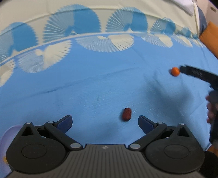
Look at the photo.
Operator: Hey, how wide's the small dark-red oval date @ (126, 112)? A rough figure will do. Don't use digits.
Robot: Twenty millimetres
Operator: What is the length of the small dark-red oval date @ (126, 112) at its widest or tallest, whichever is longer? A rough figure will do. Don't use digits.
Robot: Thirty-one millimetres
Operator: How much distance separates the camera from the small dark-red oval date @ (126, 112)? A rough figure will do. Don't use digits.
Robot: Two hundred twenty-four millimetres
